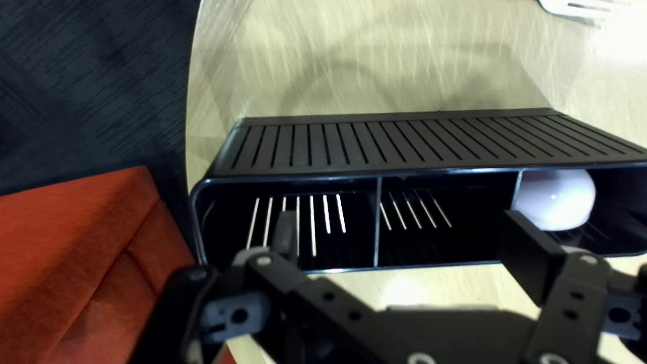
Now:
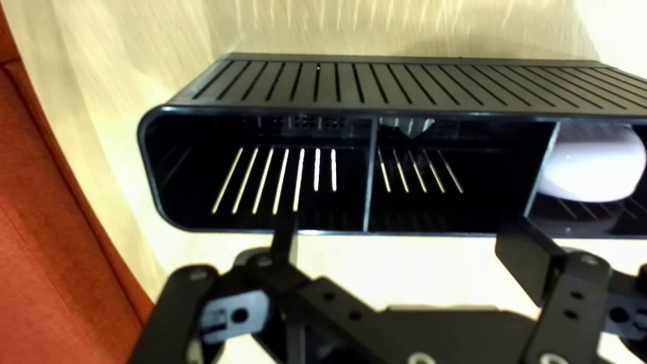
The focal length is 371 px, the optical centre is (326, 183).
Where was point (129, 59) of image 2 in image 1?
hidden
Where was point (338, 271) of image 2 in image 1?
out of view
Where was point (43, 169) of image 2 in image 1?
hidden
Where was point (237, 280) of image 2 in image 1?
on the gripper
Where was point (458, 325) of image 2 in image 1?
on the gripper
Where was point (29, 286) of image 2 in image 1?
out of view
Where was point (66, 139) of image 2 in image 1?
[236, 350]
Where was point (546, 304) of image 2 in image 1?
on the gripper
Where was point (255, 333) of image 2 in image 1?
on the gripper
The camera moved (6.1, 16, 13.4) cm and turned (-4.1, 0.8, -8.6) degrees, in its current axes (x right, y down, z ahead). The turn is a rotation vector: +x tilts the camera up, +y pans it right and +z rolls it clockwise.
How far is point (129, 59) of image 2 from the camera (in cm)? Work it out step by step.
Same point in image 1: hidden, so can't triangulate
Estimated depth: about 22.9 cm
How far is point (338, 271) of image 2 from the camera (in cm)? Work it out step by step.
Same point in image 1: out of view, so can't triangulate
Estimated depth: about 33.1 cm
